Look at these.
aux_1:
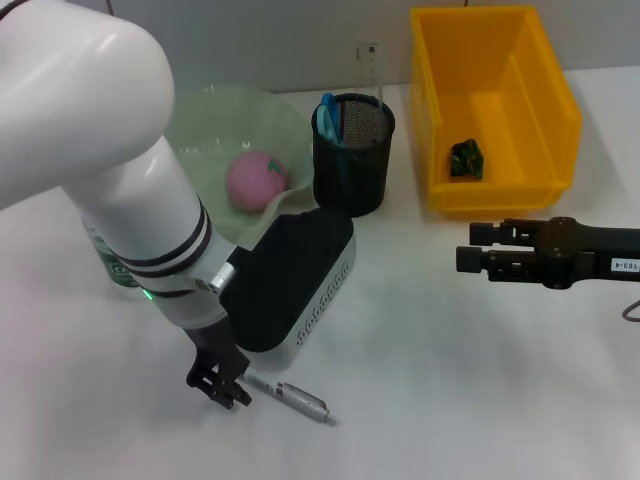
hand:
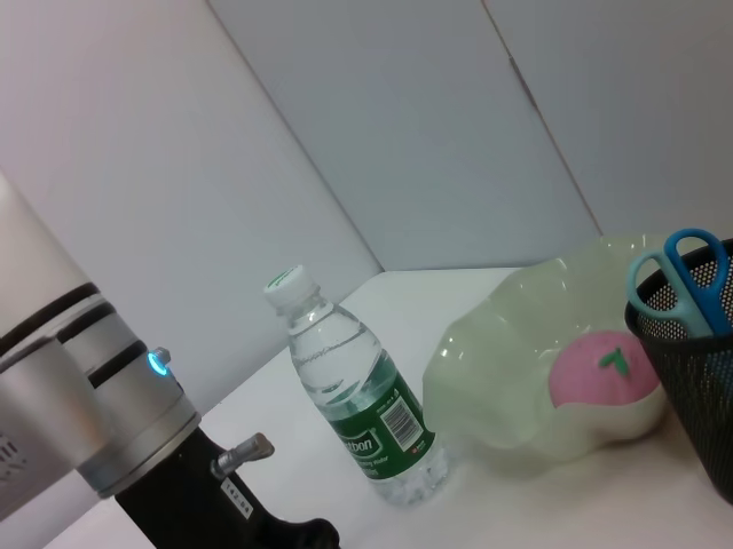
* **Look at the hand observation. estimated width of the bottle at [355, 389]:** 2.3 in
